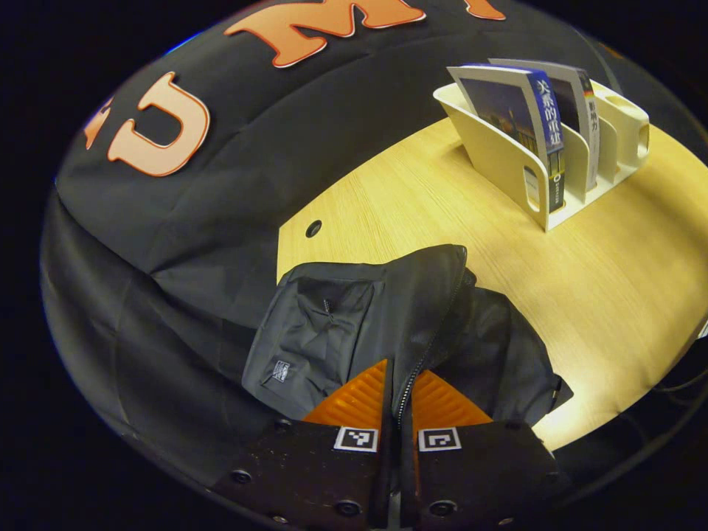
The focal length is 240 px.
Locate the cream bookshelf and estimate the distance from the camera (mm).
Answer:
(511,162), 210 mm

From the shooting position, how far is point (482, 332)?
0.658ft

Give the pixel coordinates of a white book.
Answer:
(580,104)

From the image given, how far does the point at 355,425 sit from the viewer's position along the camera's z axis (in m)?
0.07

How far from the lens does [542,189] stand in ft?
0.61

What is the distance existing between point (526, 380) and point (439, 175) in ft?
1.35

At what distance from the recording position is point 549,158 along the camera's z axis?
166 millimetres

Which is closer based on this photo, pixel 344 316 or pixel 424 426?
pixel 424 426

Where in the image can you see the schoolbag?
(363, 323)

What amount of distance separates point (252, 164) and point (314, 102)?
0.21 metres

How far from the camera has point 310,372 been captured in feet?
1.04

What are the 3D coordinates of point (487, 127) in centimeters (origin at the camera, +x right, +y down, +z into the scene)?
(14.1, -18.1, 19.1)

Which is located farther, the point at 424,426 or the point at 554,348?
the point at 554,348

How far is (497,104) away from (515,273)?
0.817 feet

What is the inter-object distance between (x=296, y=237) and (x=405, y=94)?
0.49 metres

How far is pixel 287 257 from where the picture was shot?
592mm

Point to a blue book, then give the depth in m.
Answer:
(513,115), 0.162 m

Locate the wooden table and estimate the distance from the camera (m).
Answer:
(585,281), 0.187 m

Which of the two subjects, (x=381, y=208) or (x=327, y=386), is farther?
(x=381, y=208)

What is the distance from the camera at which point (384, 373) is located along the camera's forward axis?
0.11 metres

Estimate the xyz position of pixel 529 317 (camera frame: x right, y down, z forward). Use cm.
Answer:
(21.2, 7.3, 22.3)

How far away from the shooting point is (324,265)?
0.42 metres
